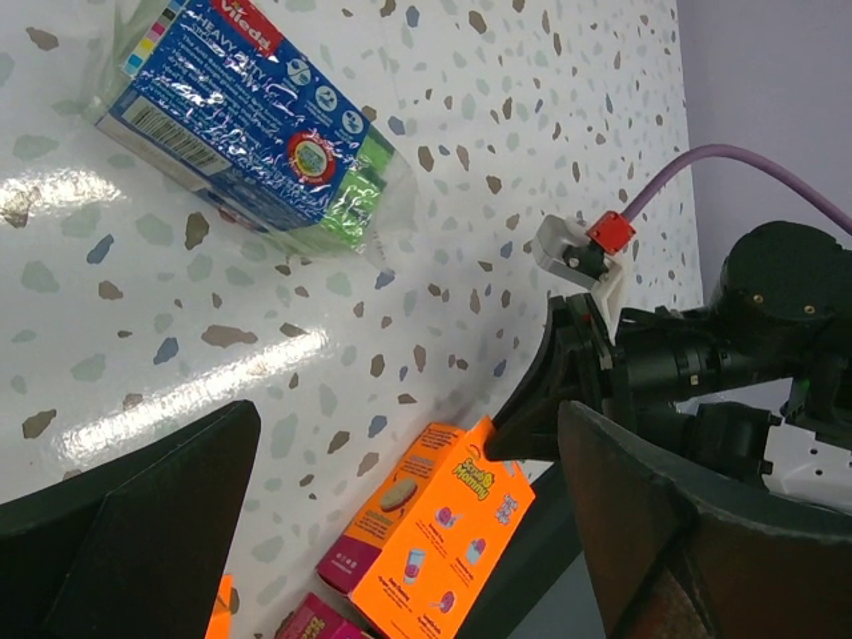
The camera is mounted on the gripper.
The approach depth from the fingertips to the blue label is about 0.131 metres.
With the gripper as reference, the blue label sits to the left.
